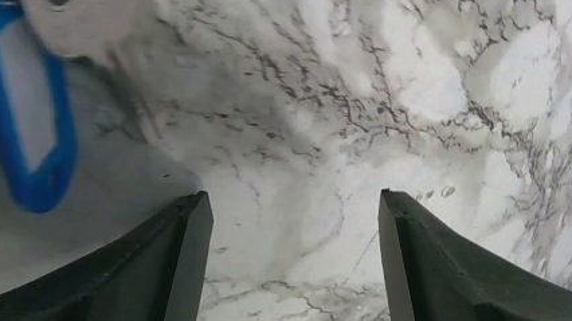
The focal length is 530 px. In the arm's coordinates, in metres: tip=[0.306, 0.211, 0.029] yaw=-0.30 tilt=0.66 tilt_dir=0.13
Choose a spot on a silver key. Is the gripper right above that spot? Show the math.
Silver key: at (89, 24)
Going straight down, the gripper lands at: (256, 171)
Gap right in the image ~ -0.038 m
Gap up in the image ~ 0.061 m
Image right, in the arm's axes = (cos(yaw), sin(yaw)) = (cos(-0.30), sin(-0.30)) = (0.955, -0.296)
Image up, in the arm's axes = (-sin(yaw), cos(yaw)) = (0.296, 0.955)
Move = gap right * image right + gap up * image up = -0.038 * (0.955, -0.296) + 0.061 * (0.296, 0.955) = (-0.018, 0.070) m
Target = tip + move = (0.306, 0.211) + (-0.018, 0.070) = (0.288, 0.281) m
Length of the move = sqrt((-0.018)**2 + 0.070**2) = 0.072 m
Lined up (within 0.02 m)? 0.072 >= 0.02, so no
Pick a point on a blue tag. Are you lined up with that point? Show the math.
Blue tag: at (20, 77)
Going straight down, the gripper lands at: (256, 171)
Gap right in the image ~ -0.053 m
Gap up in the image ~ 0.057 m
Image right, in the arm's axes = (cos(yaw), sin(yaw)) = (cos(-0.30), sin(-0.30)) = (0.955, -0.296)
Image up, in the arm's axes = (-sin(yaw), cos(yaw)) = (0.296, 0.955)
Move = gap right * image right + gap up * image up = -0.053 * (0.955, -0.296) + 0.057 * (0.296, 0.955) = (-0.034, 0.070) m
Target = tip + move = (0.306, 0.211) + (-0.034, 0.070) = (0.272, 0.281) m
Length of the move = sqrt((-0.034)**2 + 0.070**2) = 0.078 m
Lined up (within 0.02 m)? 0.078 >= 0.02, so no
